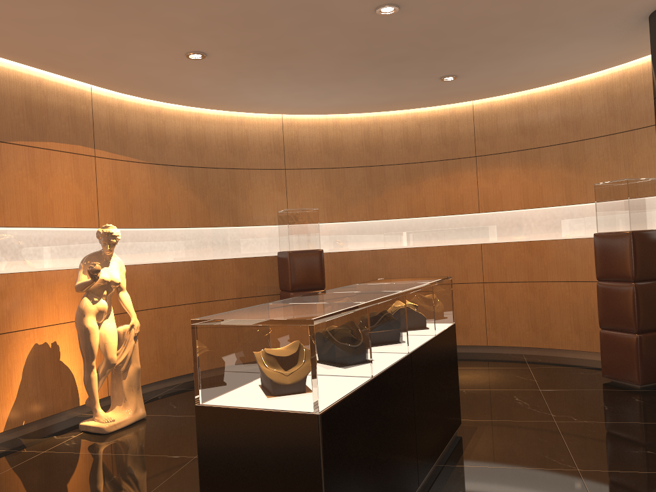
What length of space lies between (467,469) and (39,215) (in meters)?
4.29

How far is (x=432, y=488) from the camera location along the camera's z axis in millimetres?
3466

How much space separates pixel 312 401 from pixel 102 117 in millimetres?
4869

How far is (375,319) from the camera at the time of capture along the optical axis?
2.87 meters

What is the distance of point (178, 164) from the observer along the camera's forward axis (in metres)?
6.83

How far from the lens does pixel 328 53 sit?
5279 millimetres

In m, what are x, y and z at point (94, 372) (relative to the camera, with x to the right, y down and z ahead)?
(-2.09, 1.13, 5.08)

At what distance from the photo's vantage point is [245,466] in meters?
2.37

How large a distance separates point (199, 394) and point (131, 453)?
2.38 m

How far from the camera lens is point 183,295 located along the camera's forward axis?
680 centimetres

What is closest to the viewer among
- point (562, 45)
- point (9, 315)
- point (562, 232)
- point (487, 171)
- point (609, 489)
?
point (609, 489)

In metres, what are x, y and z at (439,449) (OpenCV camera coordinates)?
(0.76, 1.38, 3.85)

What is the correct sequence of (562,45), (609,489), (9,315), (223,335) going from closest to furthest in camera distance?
(223,335)
(609,489)
(9,315)
(562,45)

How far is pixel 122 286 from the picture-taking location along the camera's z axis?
5.30m

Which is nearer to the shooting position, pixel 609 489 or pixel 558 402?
pixel 609 489

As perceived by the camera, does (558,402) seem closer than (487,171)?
Yes

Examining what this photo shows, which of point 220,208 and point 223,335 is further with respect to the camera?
point 220,208

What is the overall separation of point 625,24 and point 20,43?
202 inches

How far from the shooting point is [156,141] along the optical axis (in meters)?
6.62

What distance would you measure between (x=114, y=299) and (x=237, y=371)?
13.5 ft

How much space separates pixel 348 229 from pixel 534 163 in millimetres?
2538

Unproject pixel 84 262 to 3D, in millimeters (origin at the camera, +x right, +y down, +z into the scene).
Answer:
(-2174, 146, 5067)

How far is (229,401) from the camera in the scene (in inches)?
94.8
